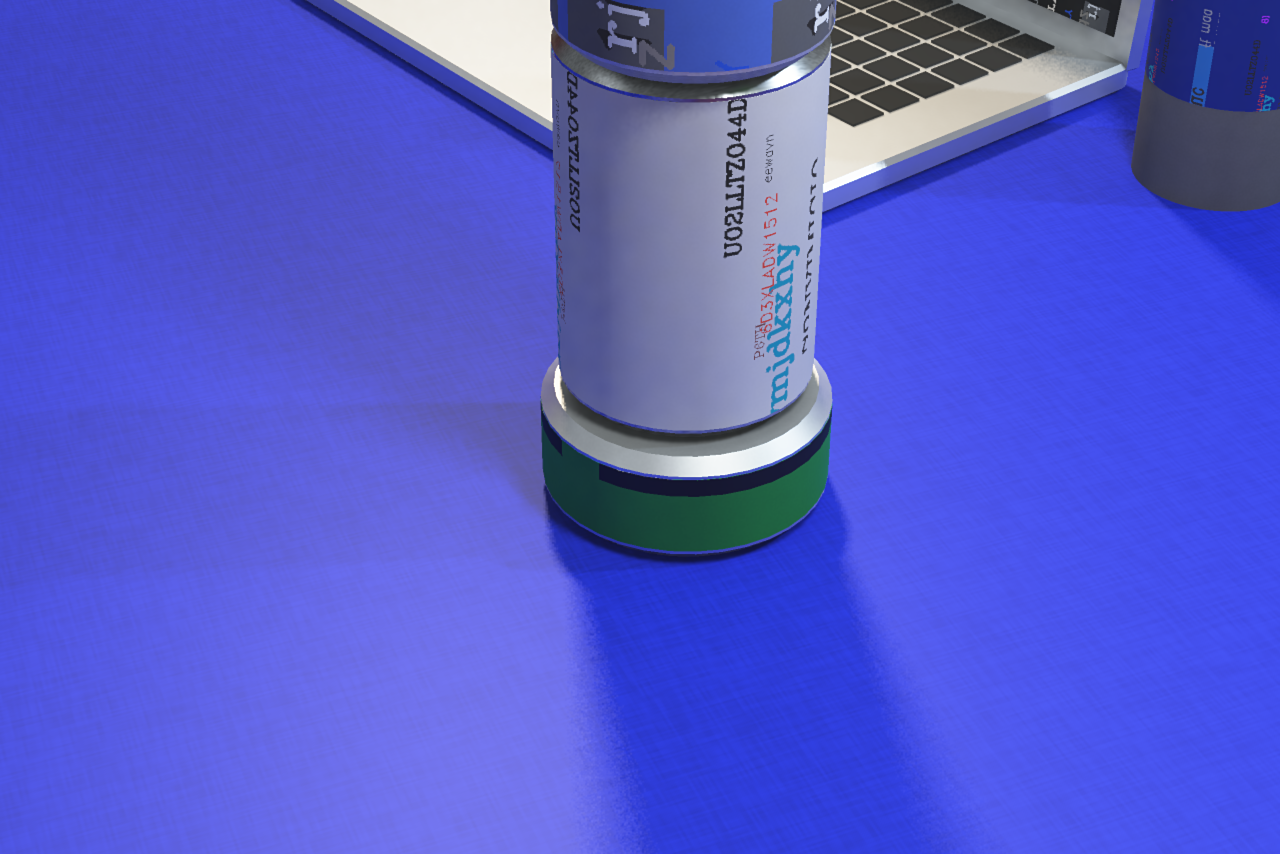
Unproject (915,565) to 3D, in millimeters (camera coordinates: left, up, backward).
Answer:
(-78, -39, -609)

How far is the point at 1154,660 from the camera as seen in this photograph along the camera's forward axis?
576 mm

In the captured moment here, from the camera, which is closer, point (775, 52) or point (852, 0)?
point (775, 52)

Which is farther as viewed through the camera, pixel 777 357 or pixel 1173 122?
pixel 1173 122

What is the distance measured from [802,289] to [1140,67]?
1.143 ft

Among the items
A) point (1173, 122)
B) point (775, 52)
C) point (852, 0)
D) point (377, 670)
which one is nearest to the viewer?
point (775, 52)

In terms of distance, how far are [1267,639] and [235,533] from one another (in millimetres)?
291

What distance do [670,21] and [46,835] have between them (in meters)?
0.249

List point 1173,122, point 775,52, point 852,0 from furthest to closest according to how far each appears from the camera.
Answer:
point 852,0 → point 1173,122 → point 775,52

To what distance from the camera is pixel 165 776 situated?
53.9 cm

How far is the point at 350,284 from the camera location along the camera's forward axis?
0.735 metres

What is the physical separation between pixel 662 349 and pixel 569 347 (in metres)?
0.035

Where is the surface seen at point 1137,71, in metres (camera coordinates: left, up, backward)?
(-0.203, 0.145, -0.874)

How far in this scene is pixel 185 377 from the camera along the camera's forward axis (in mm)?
688

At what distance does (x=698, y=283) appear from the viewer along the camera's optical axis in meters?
0.567

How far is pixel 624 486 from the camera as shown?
0.598m

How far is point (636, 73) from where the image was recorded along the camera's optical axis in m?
0.534

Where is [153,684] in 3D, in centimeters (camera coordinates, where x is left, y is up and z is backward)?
(12.9, -6.8, -56.7)

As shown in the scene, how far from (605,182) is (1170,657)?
198 millimetres

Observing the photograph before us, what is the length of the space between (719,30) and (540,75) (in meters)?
0.329

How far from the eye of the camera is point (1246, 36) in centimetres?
73.9

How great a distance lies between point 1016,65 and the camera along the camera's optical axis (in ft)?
2.790
